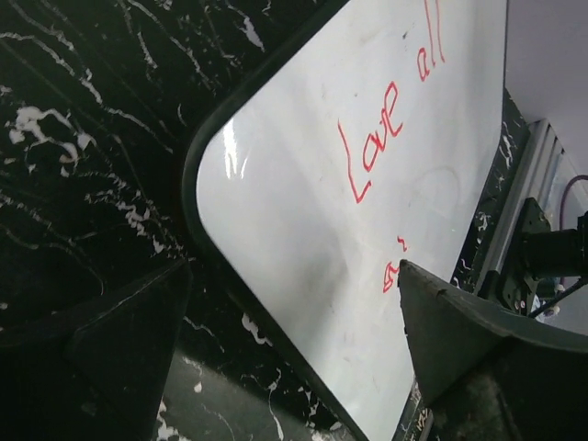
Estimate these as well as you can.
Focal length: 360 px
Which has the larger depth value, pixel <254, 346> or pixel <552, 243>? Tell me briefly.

pixel <552, 243>

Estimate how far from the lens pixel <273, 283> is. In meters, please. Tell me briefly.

Roughly 0.127 m from the viewpoint.

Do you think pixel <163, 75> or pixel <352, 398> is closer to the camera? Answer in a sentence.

That's pixel <352, 398>.

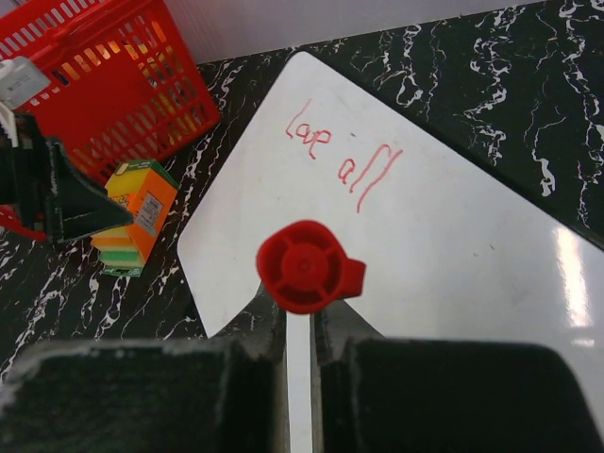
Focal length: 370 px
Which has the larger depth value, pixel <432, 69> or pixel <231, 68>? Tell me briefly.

pixel <231, 68>

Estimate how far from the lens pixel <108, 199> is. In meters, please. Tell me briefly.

Roughly 0.378 m from the viewpoint.

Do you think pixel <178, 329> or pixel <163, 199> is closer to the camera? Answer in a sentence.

That's pixel <178, 329>.

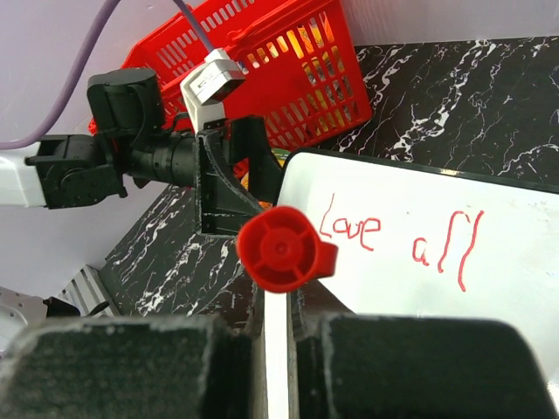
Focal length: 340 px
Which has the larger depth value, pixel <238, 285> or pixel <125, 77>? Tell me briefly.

pixel <125, 77>

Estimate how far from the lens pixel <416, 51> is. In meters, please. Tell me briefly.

Roughly 0.632 m from the viewpoint.

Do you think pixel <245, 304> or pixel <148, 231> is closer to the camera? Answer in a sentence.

That's pixel <245, 304>.

